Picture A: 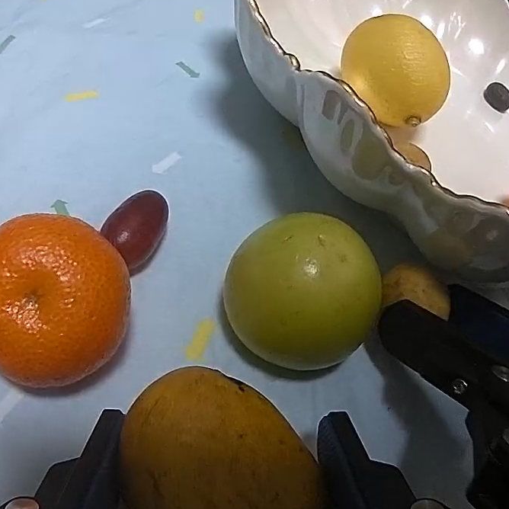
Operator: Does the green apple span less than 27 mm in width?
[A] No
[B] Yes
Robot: A
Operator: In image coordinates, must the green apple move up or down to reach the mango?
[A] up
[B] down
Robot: B
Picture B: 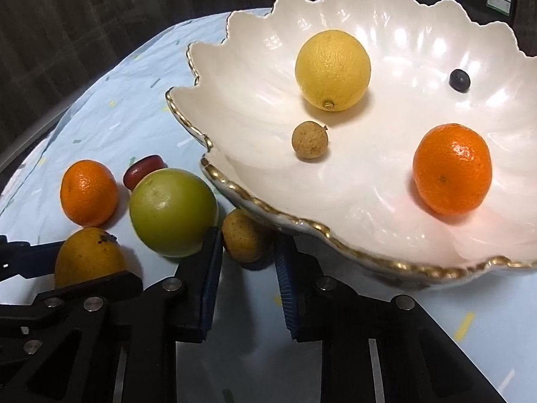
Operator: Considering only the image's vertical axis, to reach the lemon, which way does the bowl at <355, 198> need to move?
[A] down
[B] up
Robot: B
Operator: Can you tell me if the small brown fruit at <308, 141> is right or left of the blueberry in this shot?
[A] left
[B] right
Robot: A
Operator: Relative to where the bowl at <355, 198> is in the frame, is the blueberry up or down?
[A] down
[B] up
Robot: B
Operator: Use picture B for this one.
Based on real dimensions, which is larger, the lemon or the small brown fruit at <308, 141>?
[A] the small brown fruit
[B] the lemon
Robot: B
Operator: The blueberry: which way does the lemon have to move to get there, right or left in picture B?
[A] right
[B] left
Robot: A
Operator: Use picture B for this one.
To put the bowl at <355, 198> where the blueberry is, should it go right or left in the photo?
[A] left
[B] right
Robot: B
